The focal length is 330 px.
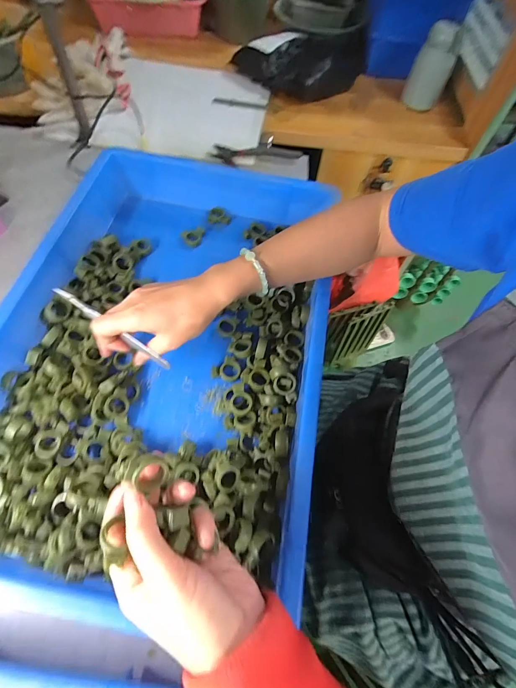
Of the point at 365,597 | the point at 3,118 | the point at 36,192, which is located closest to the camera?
the point at 365,597

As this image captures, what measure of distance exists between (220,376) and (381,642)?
385 millimetres

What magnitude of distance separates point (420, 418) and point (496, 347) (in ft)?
0.445

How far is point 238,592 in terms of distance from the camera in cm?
22.6

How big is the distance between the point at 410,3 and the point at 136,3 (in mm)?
646

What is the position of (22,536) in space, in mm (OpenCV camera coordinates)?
(-211, 173, 299)

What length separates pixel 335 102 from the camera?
0.768 metres

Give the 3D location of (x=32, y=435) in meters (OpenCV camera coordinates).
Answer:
(-0.250, 0.101, 0.368)

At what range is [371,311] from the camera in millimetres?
1012

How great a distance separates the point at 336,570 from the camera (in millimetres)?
435

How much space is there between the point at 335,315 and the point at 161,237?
60.7cm

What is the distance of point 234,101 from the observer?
750 mm

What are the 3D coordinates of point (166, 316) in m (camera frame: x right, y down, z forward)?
(-0.092, -0.027, 0.333)

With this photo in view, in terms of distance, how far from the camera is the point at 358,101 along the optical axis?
2.582ft

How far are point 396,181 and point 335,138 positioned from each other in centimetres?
18.0

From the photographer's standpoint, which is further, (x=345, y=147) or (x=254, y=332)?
(x=345, y=147)

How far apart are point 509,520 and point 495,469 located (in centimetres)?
3.2

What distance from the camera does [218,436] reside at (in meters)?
0.397

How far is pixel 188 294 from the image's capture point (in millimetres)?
330

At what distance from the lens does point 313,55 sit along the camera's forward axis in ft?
2.666

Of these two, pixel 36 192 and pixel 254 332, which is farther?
pixel 36 192

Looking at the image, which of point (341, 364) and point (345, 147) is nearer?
point (345, 147)

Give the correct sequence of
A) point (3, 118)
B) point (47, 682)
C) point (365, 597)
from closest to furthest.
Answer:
point (47, 682)
point (365, 597)
point (3, 118)
